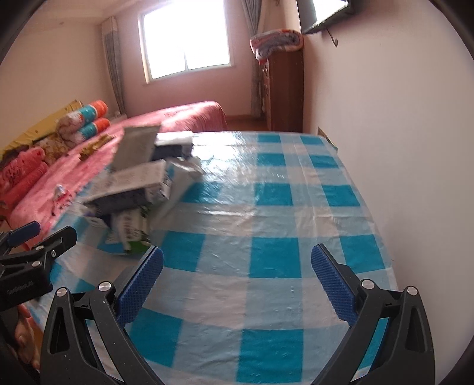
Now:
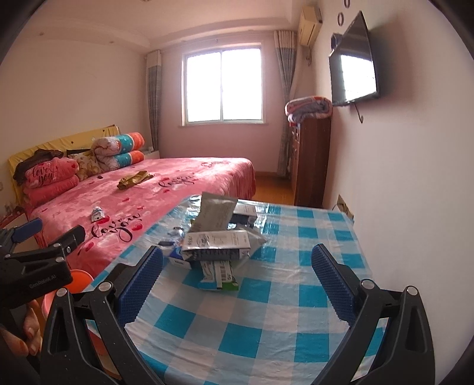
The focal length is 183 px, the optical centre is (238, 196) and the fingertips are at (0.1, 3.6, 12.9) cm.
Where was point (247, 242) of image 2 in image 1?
[160, 176]
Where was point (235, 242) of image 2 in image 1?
[143, 179]
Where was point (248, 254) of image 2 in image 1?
[164, 193]
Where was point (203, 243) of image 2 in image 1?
[107, 189]
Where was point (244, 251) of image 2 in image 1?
[153, 191]
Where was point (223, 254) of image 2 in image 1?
[126, 199]
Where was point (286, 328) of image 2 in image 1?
[224, 319]
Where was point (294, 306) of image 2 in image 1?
[240, 278]
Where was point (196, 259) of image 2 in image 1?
[103, 213]
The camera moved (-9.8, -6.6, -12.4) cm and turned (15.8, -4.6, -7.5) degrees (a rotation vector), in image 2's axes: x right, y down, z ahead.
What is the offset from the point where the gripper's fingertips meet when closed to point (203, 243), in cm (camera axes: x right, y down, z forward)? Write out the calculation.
Match in image 1: (107, 189)
Lens distortion: too large to triangulate
Depth ≈ 33.9 cm
Right of the camera ≈ -6.8 cm
Down from the camera ≈ 9.1 cm
Offset = (right, down, depth) - fingertips = (-6.8, 9.1, 33.9) - (0.1, 3.6, 12.9) = (-6.9, 5.5, 21.0) cm
If I closed now, would that point be between the fingertips? no
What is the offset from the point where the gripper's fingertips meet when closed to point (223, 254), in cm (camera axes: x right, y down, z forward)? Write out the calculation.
Match in image 1: (126, 199)
Lens distortion: too large to triangulate
Depth ≈ 32.4 cm
Right of the camera ≈ -2.8 cm
Down from the camera ≈ 10.8 cm
Offset = (right, down, depth) - fingertips = (-2.8, 10.8, 32.4) - (0.1, 3.6, 12.9) = (-2.9, 7.2, 19.5) cm
If I closed now, would that point be between the fingertips? no
